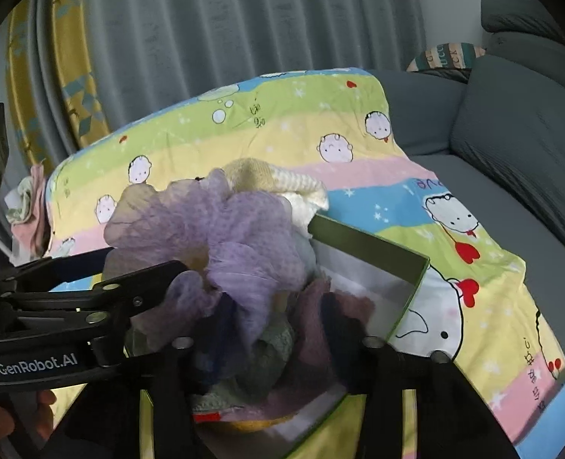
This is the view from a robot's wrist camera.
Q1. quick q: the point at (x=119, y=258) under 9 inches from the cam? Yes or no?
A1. Yes

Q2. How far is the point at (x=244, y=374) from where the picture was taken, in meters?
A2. Close to 0.10 meters.

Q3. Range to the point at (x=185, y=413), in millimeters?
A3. Roughly 43 millimeters.

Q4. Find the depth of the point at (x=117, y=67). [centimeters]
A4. Roughly 59 centimeters.

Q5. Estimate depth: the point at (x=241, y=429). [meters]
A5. The depth is 0.12 meters.

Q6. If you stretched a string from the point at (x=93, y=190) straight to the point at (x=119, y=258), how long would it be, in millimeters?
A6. roughly 531 millimeters

